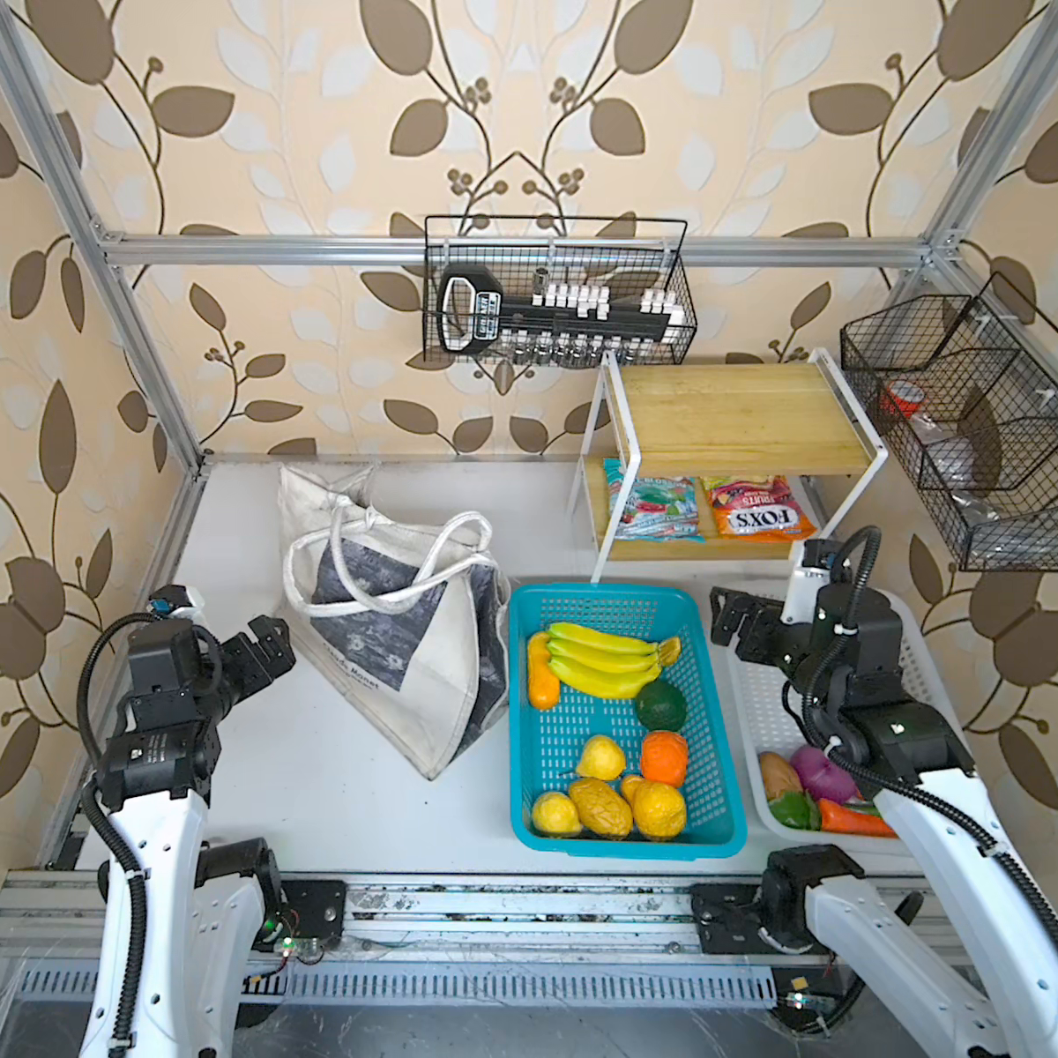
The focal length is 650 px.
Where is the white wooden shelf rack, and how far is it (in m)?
(674, 418), 0.818 m
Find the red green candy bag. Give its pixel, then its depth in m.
(659, 509), 0.905 m
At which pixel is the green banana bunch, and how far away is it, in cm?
(589, 660), 91.6 cm
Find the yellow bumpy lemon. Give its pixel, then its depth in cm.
(599, 804), 79.1 cm
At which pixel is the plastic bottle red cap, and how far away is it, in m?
(946, 456), 0.726 m
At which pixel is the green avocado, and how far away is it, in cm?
(660, 705), 85.4 cm
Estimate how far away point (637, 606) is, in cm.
94.2
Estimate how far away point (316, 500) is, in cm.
81.1
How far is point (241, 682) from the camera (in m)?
0.68
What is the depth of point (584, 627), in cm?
95.5
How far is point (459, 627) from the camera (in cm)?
82.3
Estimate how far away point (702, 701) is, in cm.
83.0
